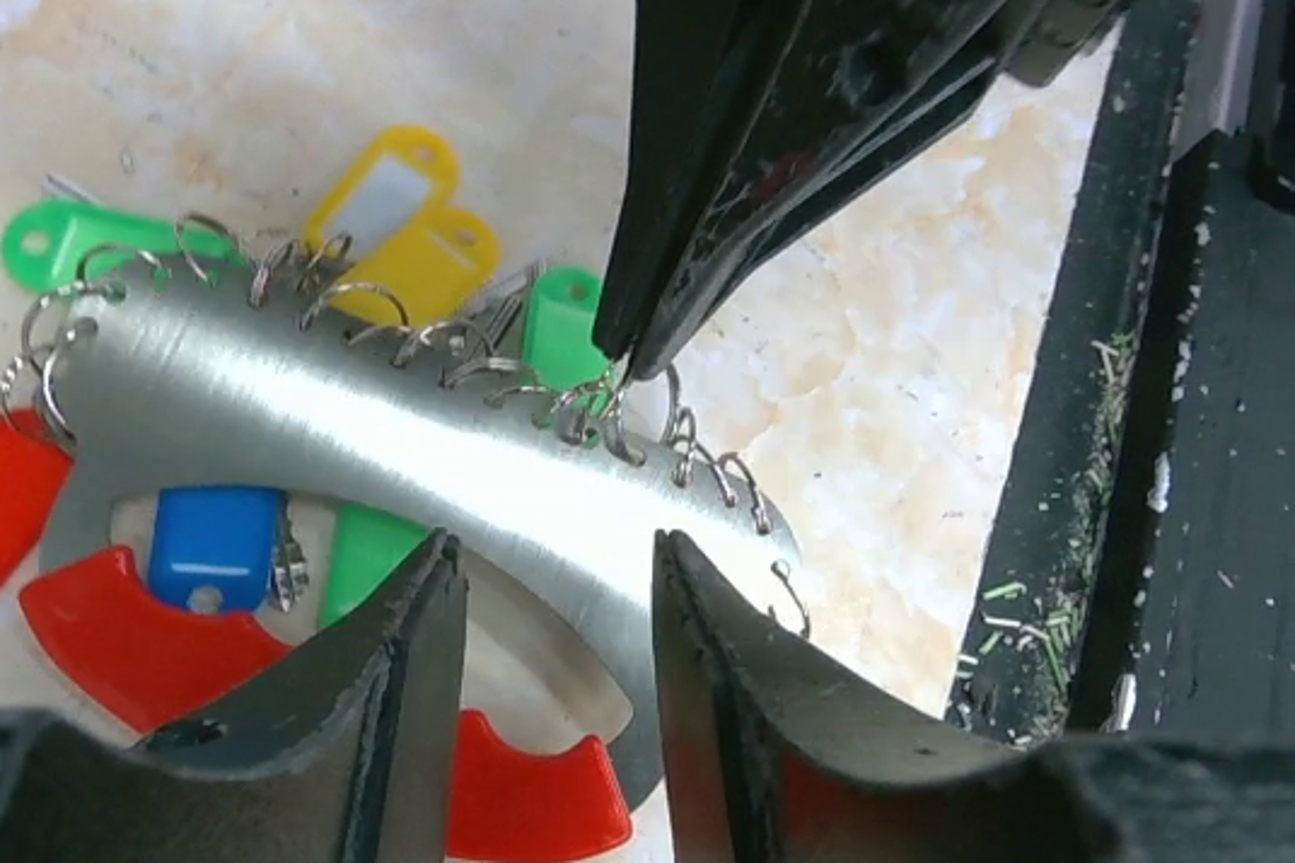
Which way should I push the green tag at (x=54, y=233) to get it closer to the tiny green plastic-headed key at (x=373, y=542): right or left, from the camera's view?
right
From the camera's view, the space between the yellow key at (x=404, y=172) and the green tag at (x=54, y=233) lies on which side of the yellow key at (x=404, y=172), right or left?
left
